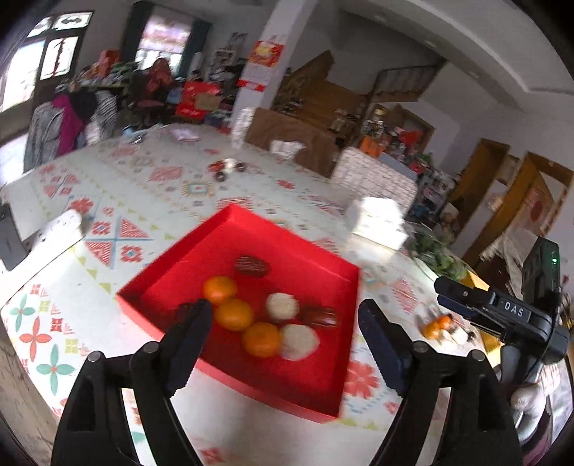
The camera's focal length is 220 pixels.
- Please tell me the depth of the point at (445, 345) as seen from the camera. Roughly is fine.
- About 30 centimeters from the camera.
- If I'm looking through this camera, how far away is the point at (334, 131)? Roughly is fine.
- 317 centimeters from the camera.
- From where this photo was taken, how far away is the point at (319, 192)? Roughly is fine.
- About 62 centimeters from the camera.
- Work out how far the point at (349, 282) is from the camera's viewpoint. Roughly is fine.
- Estimated at 34 centimeters.
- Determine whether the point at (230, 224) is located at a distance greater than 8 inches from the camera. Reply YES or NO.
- YES
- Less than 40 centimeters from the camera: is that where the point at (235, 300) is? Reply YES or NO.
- YES
